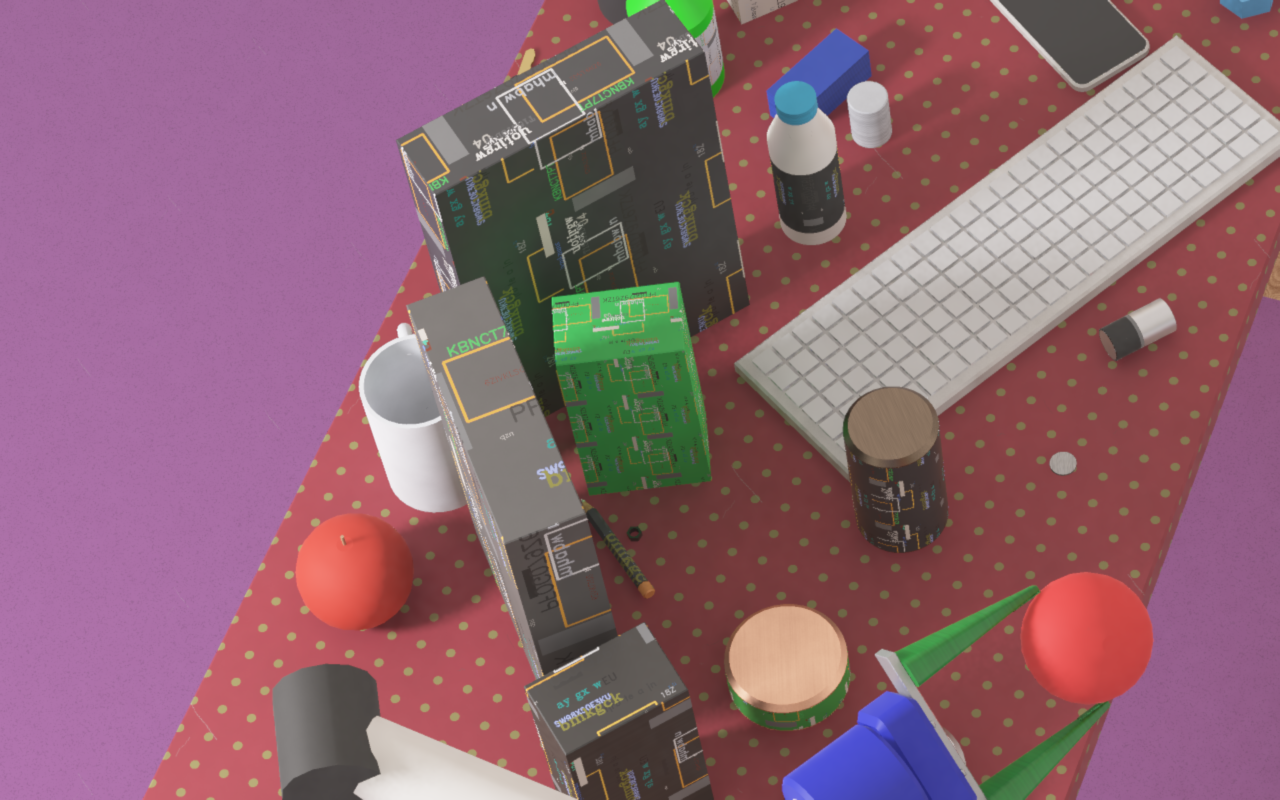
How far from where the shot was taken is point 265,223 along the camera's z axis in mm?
4083

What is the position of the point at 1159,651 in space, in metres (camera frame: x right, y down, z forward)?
(0.491, 0.238, 3.677)

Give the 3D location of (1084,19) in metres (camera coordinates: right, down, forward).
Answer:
(0.339, -0.290, 2.964)

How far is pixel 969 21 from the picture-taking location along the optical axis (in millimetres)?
2987

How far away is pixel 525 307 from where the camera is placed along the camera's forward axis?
2724 mm

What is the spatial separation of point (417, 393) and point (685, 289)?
0.21m

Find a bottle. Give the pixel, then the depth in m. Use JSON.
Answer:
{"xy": [805, 167], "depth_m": 2.810}

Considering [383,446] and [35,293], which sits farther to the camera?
[35,293]

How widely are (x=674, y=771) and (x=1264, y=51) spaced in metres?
0.77

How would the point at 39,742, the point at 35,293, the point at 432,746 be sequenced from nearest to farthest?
the point at 432,746, the point at 39,742, the point at 35,293

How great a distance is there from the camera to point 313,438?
3.93 m

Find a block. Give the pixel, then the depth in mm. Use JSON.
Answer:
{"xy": [828, 71], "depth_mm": 2938}

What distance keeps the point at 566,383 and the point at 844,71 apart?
40.9 centimetres

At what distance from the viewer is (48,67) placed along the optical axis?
4.24m

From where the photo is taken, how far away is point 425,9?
421.3 centimetres

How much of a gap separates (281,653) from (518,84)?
0.45m

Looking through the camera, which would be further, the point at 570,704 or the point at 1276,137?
the point at 1276,137

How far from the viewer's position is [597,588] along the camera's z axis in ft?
8.26

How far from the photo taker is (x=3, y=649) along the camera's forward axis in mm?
3837
